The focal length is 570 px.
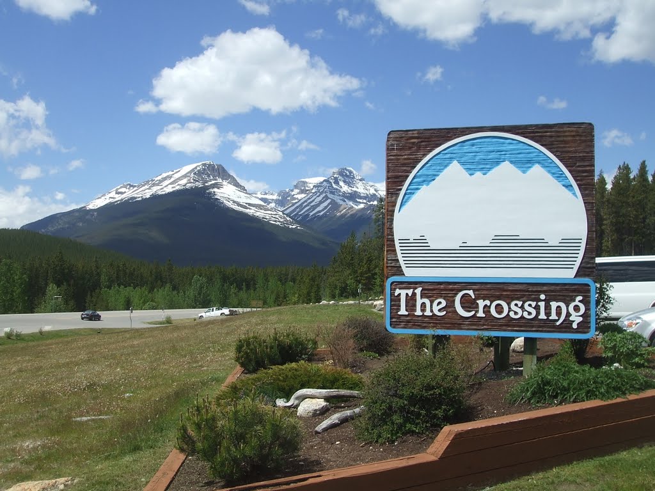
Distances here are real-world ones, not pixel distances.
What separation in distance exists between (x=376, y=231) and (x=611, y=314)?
48971 mm

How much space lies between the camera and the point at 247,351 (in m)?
11.6

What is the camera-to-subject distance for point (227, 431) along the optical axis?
5.68 m

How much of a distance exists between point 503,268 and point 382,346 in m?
5.34

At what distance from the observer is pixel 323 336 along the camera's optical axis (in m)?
13.4

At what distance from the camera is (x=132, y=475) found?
6895 mm

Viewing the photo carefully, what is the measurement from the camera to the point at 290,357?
12062 mm

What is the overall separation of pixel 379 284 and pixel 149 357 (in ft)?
92.6

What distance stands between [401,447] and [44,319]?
6708 cm

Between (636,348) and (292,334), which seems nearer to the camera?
(636,348)

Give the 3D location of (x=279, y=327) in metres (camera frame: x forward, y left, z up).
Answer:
(25.03, 2.08, -3.57)

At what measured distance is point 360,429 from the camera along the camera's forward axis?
6.70 metres

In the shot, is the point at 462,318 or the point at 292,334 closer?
the point at 462,318

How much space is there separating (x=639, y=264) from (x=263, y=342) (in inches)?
561

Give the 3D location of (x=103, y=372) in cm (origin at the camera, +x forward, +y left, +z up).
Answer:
(1809, 709, -401)

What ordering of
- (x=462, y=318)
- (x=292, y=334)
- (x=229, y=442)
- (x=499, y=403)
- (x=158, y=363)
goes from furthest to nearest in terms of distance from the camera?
(x=158, y=363), (x=292, y=334), (x=462, y=318), (x=499, y=403), (x=229, y=442)

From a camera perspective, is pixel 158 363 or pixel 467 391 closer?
pixel 467 391

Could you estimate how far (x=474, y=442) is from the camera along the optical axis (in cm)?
554

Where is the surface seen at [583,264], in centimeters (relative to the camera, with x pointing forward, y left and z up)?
(800, -358, -27)

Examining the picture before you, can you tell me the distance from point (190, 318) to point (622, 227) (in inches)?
2031

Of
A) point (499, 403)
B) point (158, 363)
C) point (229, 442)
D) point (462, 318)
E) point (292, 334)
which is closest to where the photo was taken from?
point (229, 442)

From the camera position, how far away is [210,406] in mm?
6633

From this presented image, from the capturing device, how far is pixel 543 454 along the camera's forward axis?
5797mm
